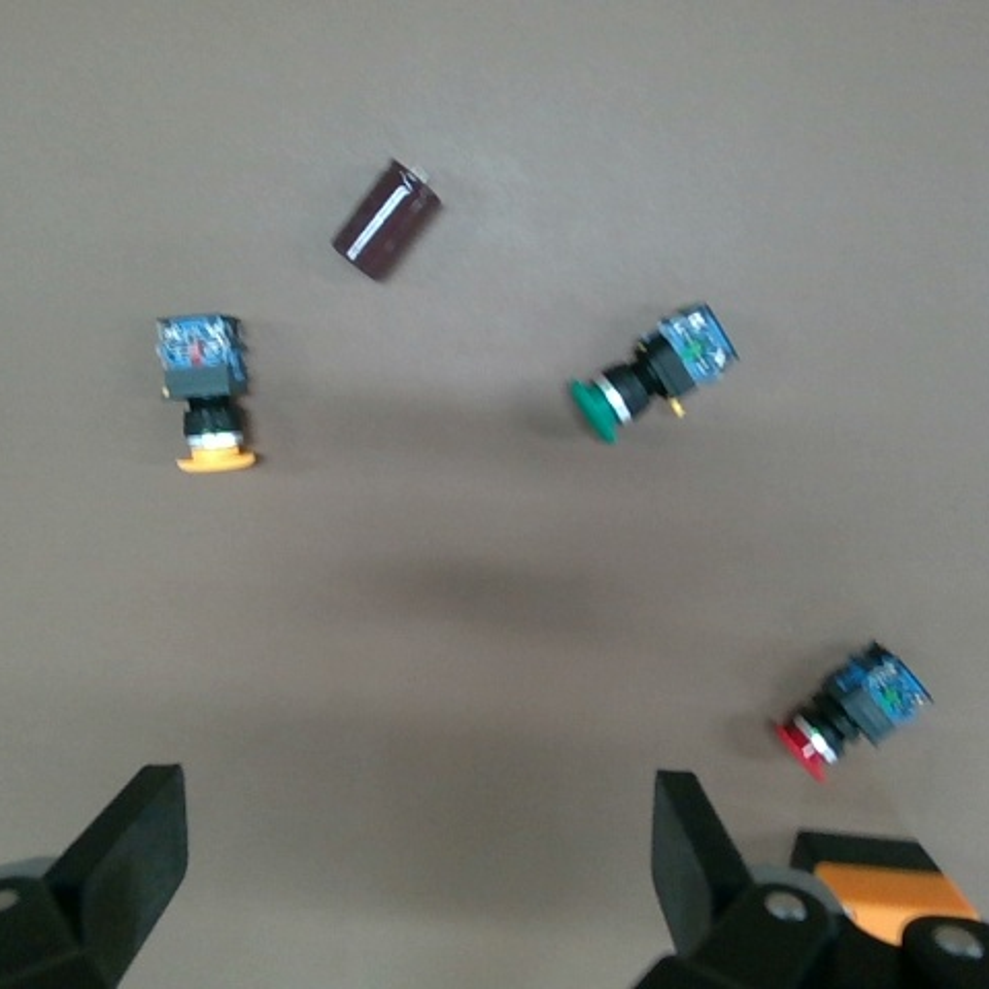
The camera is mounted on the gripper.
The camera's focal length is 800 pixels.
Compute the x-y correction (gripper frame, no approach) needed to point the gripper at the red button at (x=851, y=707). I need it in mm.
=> 217 millimetres to the right, 86 millimetres down
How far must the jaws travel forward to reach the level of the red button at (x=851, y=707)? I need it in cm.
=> about 25.8 centimetres
